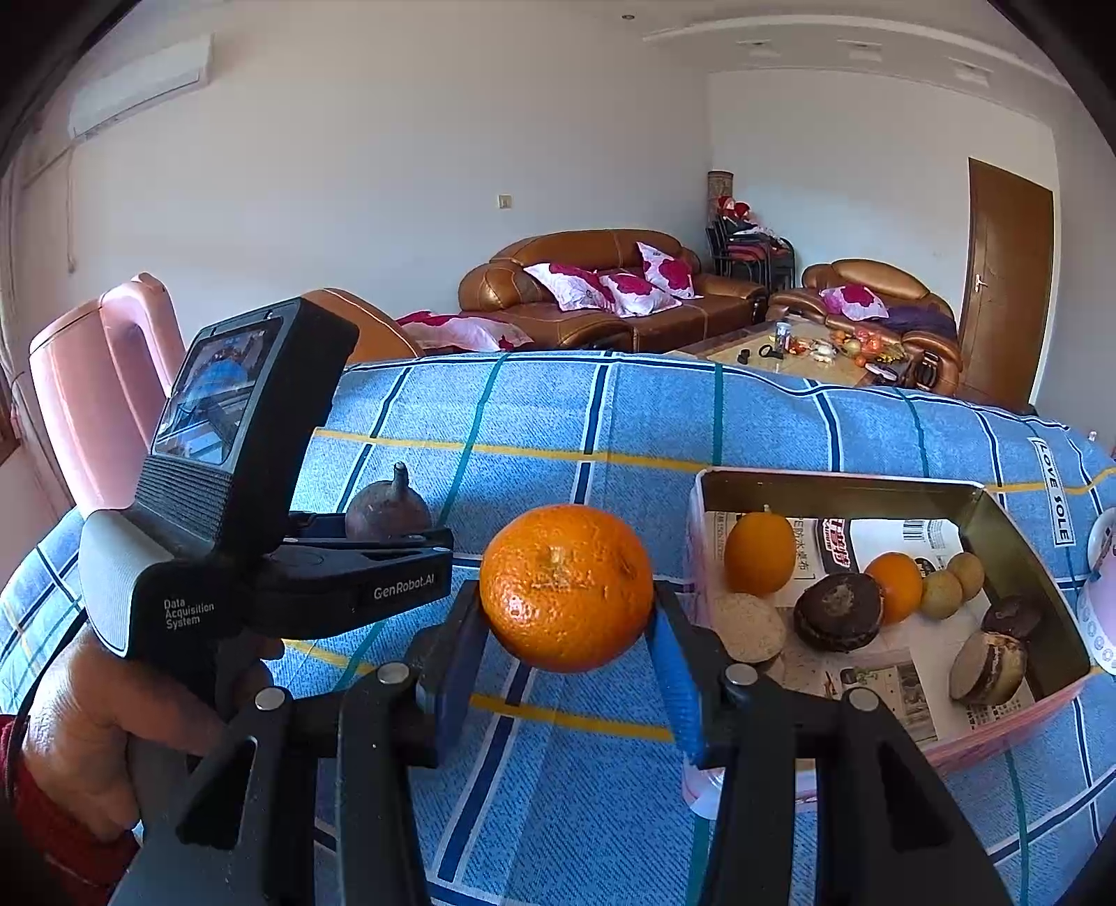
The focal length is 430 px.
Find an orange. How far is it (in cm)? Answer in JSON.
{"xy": [567, 589], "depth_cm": 9.6}
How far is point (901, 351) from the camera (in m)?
1.55
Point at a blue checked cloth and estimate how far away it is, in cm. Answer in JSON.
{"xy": [556, 800], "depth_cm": 11.7}
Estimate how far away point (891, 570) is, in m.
0.15
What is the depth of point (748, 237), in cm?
300.4
